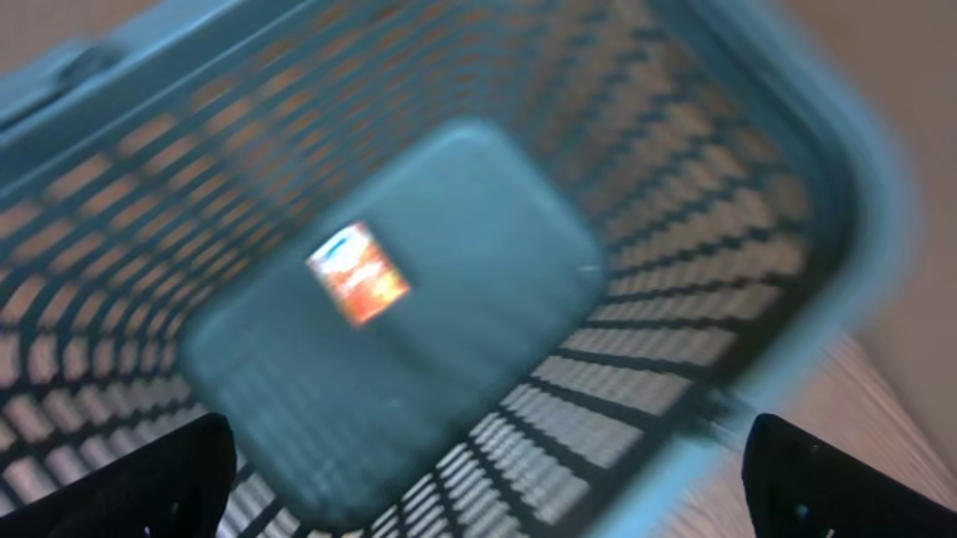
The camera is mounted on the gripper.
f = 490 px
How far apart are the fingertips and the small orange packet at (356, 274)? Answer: Roughly 35.6 cm.
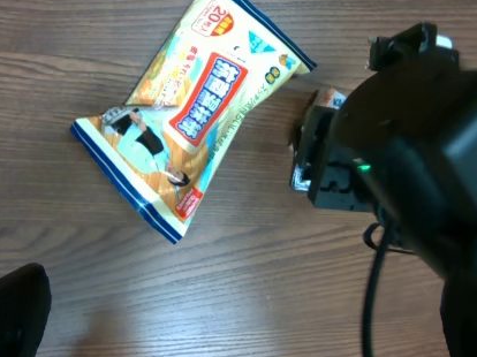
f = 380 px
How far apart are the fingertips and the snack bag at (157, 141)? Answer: Roughly 24.7 cm.
